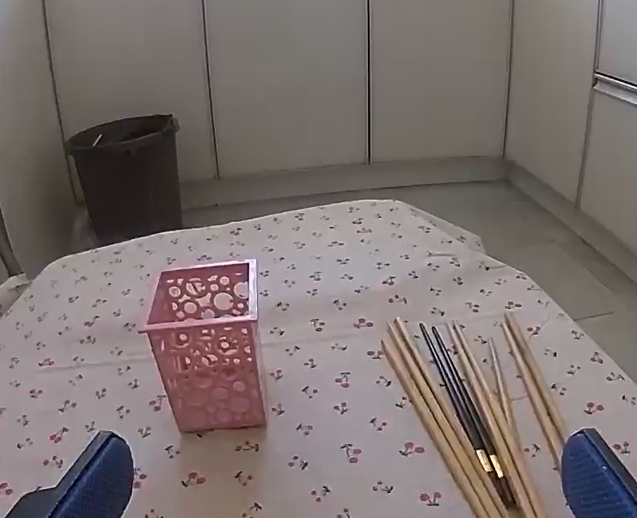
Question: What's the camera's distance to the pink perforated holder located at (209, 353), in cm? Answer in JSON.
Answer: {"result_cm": 33.6}

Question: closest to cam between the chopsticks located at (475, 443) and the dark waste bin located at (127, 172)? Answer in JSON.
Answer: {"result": "chopsticks"}

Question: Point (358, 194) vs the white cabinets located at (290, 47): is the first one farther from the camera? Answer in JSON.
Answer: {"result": true}

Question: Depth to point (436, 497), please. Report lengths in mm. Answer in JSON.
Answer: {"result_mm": 308}

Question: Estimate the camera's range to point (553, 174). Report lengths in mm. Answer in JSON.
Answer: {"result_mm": 1220}

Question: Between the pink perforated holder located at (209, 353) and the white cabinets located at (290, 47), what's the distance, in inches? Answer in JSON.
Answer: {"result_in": 42.6}

